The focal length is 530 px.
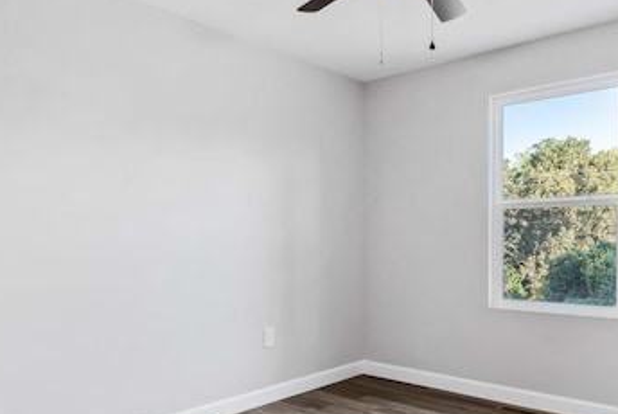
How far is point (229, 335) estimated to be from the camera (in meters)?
3.46

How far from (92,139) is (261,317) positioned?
156cm

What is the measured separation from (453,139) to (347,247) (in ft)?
3.95

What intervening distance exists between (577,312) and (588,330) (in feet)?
0.42

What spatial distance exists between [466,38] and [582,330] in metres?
2.01

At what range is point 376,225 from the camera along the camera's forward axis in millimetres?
4410

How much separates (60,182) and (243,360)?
5.19ft

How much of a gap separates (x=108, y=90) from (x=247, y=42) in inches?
41.9

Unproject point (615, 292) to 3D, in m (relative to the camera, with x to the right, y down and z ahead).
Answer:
(1.87, 0.52, 3.08)

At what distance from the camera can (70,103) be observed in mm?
2867

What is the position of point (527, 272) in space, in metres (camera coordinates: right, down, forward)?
(1.50, 0.45, 3.51)

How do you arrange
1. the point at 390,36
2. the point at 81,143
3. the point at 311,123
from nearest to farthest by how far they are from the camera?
the point at 81,143
the point at 390,36
the point at 311,123

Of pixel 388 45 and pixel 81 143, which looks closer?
pixel 81 143

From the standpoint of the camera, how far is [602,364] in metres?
3.07

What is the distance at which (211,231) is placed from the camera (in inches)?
135

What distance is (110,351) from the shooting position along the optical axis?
115 inches

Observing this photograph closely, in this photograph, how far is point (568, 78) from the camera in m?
3.34

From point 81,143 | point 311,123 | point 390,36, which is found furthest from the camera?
point 311,123

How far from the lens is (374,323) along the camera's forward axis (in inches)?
172

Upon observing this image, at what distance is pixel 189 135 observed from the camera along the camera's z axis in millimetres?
3360

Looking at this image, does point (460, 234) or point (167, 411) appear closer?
point (167, 411)

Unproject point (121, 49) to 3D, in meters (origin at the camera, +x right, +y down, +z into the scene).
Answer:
(-1.01, -0.85, 3.07)

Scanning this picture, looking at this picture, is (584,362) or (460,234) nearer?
(584,362)
